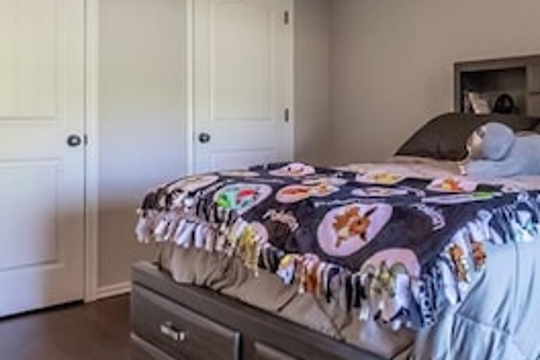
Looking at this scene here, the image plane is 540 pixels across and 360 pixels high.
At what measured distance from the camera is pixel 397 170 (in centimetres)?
206

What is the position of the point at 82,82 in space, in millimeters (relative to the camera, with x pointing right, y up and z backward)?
(-1039, 575, -3424)

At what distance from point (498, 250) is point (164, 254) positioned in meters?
1.23

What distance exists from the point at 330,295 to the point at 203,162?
9.00ft

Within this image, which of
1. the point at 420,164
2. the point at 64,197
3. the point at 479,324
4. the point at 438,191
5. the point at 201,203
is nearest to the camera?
the point at 479,324

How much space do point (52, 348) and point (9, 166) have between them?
0.99m

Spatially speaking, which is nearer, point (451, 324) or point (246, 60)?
point (451, 324)

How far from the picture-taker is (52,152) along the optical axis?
337 centimetres

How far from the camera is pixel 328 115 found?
4603 mm

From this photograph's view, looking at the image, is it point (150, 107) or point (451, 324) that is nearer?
point (451, 324)

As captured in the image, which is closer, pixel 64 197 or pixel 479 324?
pixel 479 324

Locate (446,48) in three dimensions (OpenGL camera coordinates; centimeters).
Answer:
(118, 88, -360)

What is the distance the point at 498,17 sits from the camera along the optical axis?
327 cm

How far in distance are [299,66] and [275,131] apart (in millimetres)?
557

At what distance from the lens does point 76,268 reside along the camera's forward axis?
3.53 m

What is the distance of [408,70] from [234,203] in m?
2.61

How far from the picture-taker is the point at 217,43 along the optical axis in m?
3.92

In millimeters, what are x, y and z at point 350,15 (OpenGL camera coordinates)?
(643, 1299, -4333)

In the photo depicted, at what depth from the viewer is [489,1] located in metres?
3.30

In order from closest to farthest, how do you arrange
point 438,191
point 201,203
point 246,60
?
point 438,191 < point 201,203 < point 246,60

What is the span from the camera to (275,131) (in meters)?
4.30

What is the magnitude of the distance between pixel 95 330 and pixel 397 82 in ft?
7.93

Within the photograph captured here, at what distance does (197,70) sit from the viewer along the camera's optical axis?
3.85 metres
